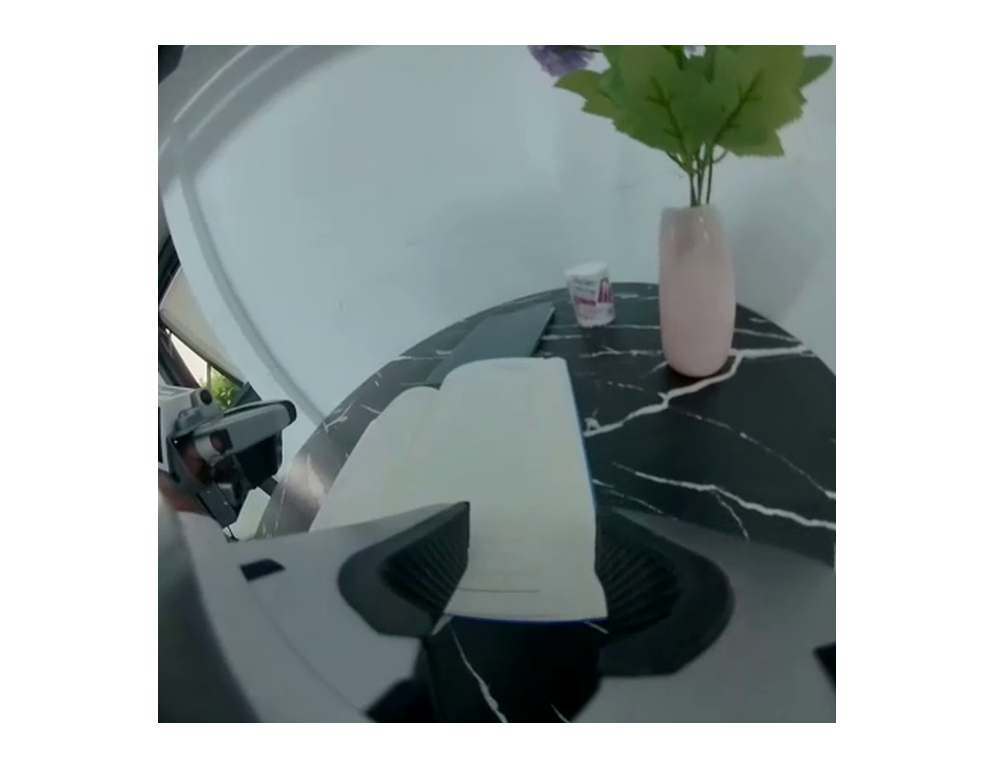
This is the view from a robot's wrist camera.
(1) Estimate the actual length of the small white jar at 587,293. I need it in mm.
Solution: 79 millimeters.
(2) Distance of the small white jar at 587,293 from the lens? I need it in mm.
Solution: 262 millimeters.
